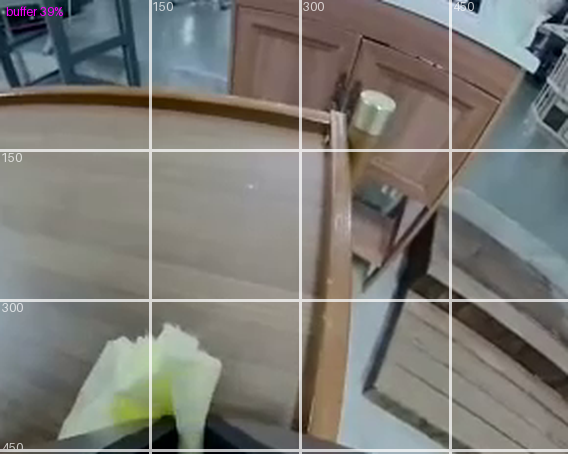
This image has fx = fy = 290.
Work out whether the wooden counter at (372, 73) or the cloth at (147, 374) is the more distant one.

wooden counter

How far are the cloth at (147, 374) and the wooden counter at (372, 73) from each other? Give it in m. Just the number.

0.656

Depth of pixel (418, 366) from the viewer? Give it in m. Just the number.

0.774

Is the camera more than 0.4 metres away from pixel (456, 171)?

yes

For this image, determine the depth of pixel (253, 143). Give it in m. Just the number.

0.221

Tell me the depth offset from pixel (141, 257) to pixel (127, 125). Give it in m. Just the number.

0.071

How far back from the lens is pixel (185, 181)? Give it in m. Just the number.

0.187

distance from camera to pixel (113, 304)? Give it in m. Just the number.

0.125

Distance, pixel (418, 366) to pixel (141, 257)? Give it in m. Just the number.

0.856

